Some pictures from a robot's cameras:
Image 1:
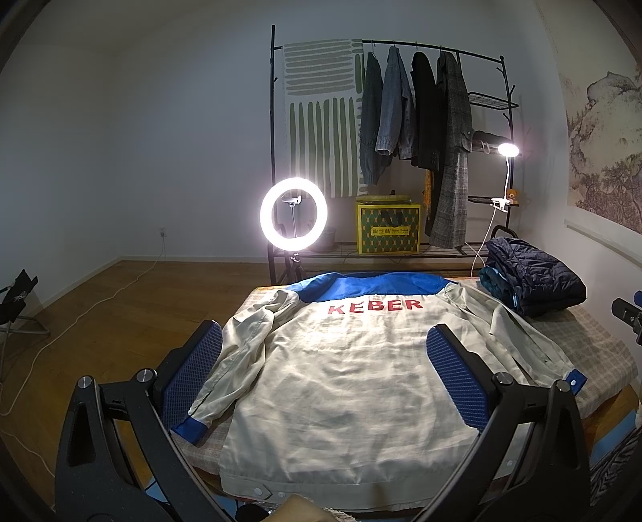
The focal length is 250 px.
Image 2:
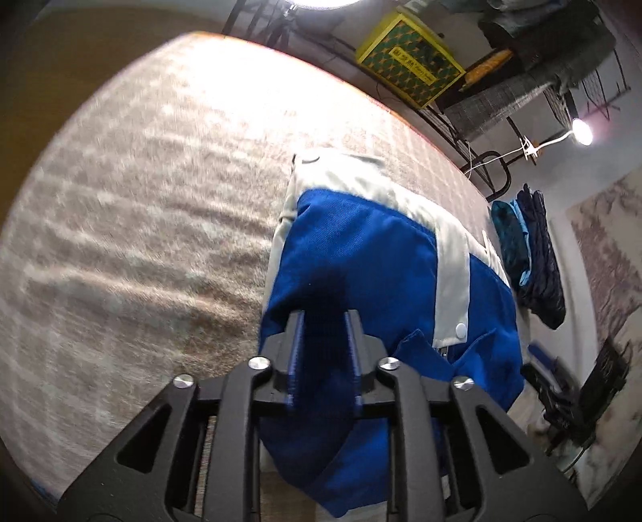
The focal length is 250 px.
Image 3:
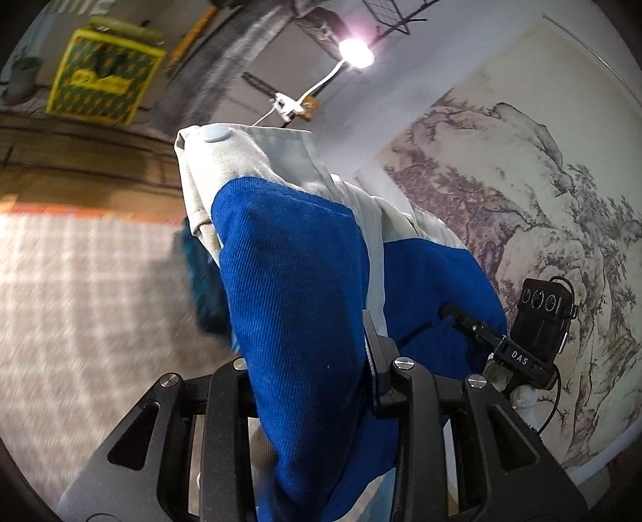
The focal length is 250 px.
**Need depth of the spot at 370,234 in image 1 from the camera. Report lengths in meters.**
approximately 1.31 meters

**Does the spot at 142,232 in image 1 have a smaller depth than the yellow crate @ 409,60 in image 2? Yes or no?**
no

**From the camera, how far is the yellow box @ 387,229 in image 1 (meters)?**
approximately 1.29 meters

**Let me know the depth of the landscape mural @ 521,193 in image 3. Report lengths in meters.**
approximately 0.77 meters

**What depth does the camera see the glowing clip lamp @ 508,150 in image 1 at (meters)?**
approximately 0.88 meters

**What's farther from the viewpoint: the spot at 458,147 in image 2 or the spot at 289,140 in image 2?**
the spot at 458,147 in image 2

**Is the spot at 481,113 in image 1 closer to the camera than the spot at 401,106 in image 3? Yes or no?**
no

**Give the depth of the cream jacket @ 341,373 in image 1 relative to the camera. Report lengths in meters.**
approximately 0.45 meters

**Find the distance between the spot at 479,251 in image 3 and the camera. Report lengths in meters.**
approximately 0.88 meters

